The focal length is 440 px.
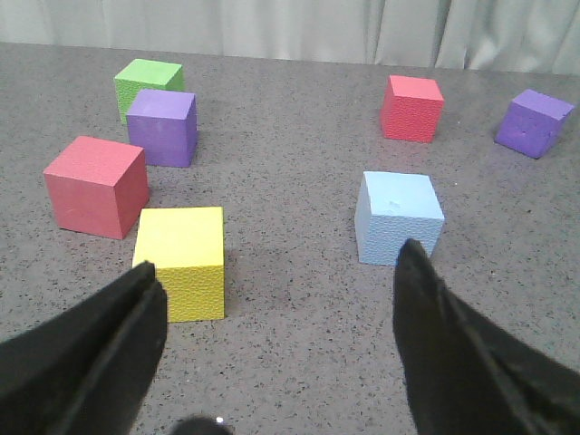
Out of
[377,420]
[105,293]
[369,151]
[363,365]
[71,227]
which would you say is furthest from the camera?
[369,151]

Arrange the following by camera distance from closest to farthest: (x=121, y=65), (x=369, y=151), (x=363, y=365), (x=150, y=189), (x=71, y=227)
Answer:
(x=363, y=365)
(x=71, y=227)
(x=150, y=189)
(x=369, y=151)
(x=121, y=65)

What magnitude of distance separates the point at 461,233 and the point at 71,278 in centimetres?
35.5

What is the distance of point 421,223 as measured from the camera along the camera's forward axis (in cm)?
36.5

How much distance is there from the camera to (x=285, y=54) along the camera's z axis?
0.759 m

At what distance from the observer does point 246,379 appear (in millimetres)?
303

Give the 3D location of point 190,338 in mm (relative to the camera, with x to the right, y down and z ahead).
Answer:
(-72, 102, 323)

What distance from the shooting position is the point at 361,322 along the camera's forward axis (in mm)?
347

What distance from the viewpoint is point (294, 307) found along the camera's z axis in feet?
1.155

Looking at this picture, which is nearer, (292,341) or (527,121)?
(292,341)

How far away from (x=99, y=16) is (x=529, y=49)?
72.5cm

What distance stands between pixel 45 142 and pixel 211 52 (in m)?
0.337

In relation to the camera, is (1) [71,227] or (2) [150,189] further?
(2) [150,189]

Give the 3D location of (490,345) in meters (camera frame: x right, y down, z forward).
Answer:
(0.034, 0.025, 0.077)

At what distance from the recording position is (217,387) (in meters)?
0.297

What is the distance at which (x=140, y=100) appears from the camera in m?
0.473

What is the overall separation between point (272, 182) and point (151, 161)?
0.132 m

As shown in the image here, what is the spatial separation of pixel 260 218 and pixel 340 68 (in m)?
0.413

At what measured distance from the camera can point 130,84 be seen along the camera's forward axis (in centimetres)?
51.2

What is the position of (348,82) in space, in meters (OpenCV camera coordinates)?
(0.092, -0.182, 0.706)

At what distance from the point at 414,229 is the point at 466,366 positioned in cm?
29.7

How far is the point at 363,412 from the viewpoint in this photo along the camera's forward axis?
0.957ft

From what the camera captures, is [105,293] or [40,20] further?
[40,20]
